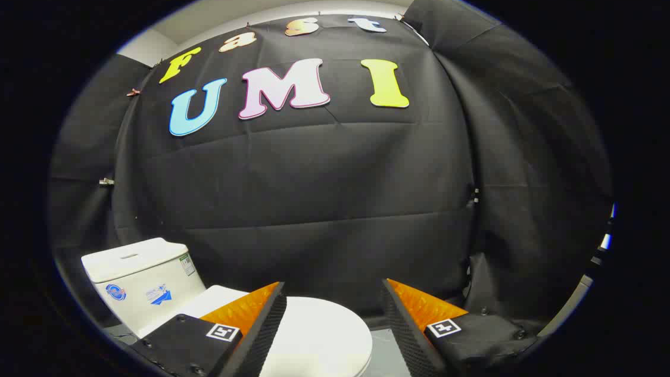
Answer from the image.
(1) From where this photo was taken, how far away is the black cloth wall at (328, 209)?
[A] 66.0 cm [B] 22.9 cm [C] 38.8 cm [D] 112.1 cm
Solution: [A] 66.0 cm
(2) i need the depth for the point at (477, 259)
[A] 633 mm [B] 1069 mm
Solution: [A] 633 mm
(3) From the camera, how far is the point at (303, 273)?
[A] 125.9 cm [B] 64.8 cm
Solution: [B] 64.8 cm
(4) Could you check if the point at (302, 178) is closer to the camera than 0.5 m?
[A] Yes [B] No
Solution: [B] No
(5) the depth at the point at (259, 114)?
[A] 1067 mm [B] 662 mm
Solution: [B] 662 mm
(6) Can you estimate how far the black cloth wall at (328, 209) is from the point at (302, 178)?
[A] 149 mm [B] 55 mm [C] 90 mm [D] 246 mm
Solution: [A] 149 mm
